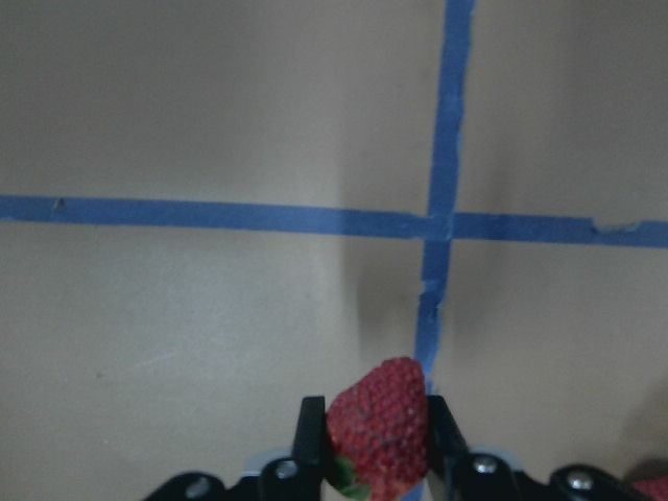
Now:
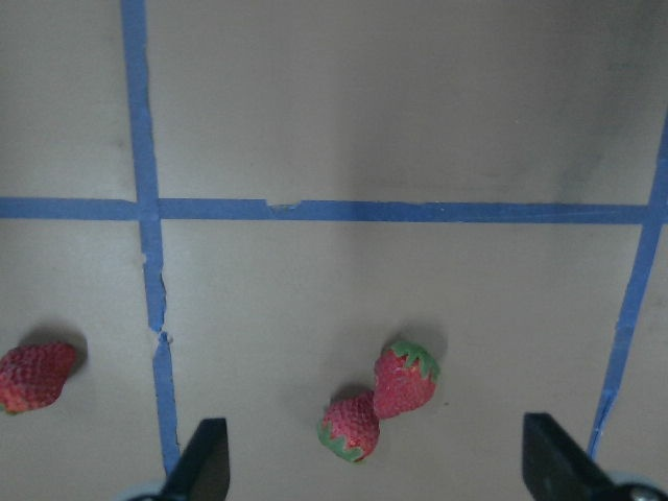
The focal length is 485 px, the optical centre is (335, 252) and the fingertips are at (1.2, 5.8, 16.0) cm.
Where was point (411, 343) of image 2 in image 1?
out of view
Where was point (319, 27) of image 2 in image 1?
out of view
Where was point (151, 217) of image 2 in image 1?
[441, 236]
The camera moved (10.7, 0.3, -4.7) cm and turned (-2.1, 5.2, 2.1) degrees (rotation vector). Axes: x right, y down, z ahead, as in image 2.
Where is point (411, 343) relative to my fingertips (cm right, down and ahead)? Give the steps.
Match in image 1: out of view, so can't triangulate
Estimated depth ≈ 23.9 cm
Right of the camera = (x − centre x) × depth ÷ focal length = (411 − 335) × 23.9 ÷ 485 = 3.7 cm
Down from the camera = (y − centre y) × depth ÷ focal length = (343 − 252) × 23.9 ÷ 485 = 4.5 cm
From the fingertips = (right, down, depth) − fingertips = (3.7, 4.5, 23.9) − (1.2, 5.8, 16.0) = (2.5, -1.3, 7.9) cm
Is that point where the fingertips would close? no
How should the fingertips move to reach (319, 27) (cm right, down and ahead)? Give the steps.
Match in image 1: out of view, so can't triangulate
Estimated depth ≈ 20.3 cm
Right of the camera = (x − centre x) × depth ÷ focal length = (319 − 335) × 20.3 ÷ 485 = -0.7 cm
Down from the camera = (y − centre y) × depth ÷ focal length = (27 − 252) × 20.3 ÷ 485 = -9.4 cm
From the fingertips = (right, down, depth) − fingertips = (-0.7, -9.4, 20.3) − (1.2, 5.8, 16.0) = (-1.9, -15.2, 4.3) cm
Is that point where the fingertips would close? no
